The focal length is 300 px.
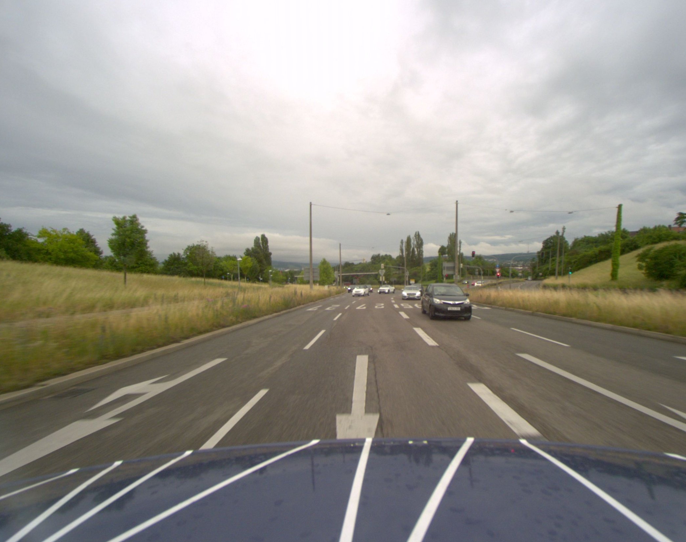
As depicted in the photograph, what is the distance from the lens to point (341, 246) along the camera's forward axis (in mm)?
68337

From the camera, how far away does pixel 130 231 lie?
22850 millimetres

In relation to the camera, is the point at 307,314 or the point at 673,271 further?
the point at 673,271

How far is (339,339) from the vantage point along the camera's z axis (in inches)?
358

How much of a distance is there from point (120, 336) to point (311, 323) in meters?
6.96

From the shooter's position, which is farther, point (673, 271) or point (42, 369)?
point (673, 271)

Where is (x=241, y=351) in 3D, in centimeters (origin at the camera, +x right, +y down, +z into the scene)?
(-257, 210, 798)

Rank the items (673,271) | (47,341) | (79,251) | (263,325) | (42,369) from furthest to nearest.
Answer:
(79,251) → (673,271) → (263,325) → (47,341) → (42,369)

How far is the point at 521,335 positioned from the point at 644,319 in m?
4.56

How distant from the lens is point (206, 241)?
3632 cm

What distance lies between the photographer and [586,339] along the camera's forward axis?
800 cm

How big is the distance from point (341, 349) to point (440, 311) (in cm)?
679

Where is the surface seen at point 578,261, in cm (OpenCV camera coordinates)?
(6000, -242, 7094)

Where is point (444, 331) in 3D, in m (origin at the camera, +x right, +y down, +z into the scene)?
(3.47, 2.03, 9.66)

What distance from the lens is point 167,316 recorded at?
445 inches

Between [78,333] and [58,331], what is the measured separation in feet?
1.96

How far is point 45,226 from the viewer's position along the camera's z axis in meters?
57.7

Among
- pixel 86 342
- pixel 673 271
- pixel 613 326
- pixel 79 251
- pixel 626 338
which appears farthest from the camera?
pixel 79 251

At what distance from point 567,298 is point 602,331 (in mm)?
5174

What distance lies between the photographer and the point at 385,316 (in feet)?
46.3

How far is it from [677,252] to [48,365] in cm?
4648

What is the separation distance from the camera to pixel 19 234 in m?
52.3

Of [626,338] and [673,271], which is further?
[673,271]
